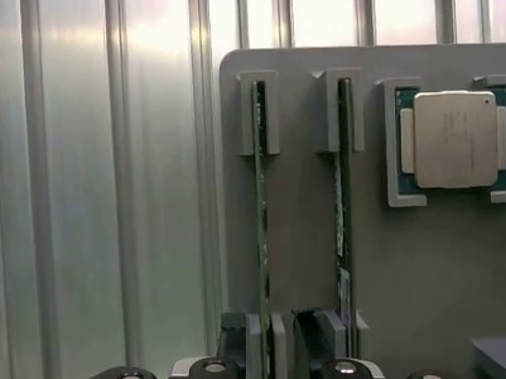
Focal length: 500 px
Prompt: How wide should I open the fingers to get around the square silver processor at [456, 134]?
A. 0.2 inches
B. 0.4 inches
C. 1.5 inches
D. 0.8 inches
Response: C

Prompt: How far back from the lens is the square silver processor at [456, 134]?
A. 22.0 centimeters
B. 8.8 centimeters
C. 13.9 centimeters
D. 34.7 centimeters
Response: A

